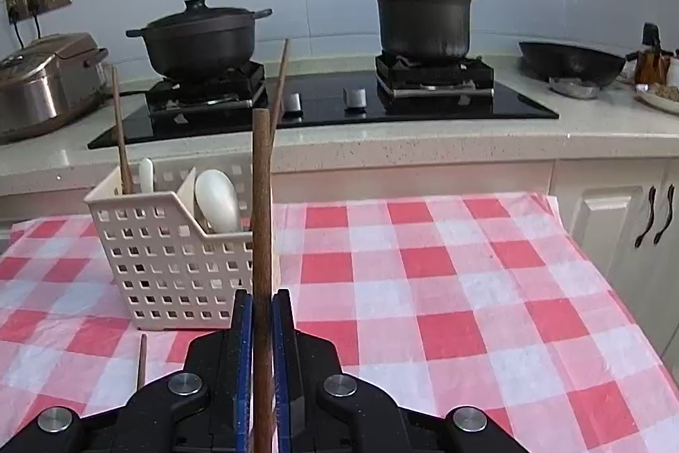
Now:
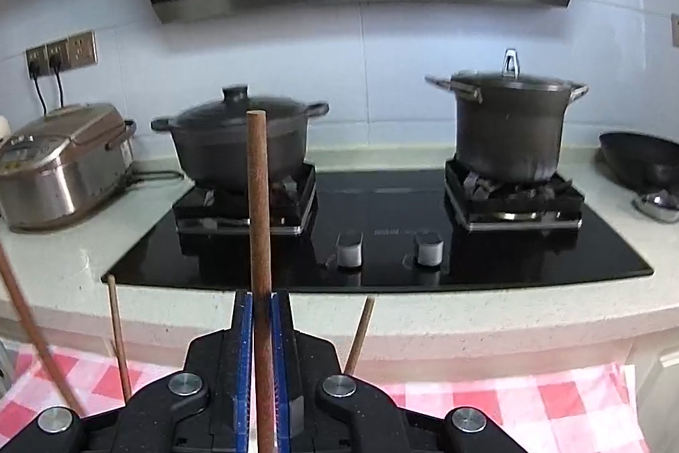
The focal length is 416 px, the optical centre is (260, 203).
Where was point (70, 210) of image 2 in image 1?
[53, 114]
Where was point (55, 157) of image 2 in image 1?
[41, 69]
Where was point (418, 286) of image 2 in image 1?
[347, 120]
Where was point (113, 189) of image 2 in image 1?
[89, 103]
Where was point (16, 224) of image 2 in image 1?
[5, 133]
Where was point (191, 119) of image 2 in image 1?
[159, 22]
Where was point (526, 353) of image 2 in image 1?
[446, 168]
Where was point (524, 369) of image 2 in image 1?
[450, 189]
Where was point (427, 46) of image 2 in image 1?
out of view
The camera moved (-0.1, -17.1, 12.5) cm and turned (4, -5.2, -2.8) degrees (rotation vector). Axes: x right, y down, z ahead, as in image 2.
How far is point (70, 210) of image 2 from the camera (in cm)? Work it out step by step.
Match in image 1: (53, 114)
Lens distortion: too large to triangulate
Estimated depth ≈ 76.6 cm
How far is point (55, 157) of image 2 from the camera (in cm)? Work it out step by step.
Match in image 1: (41, 69)
Lens distortion: too large to triangulate
Estimated depth ≈ 71.3 cm
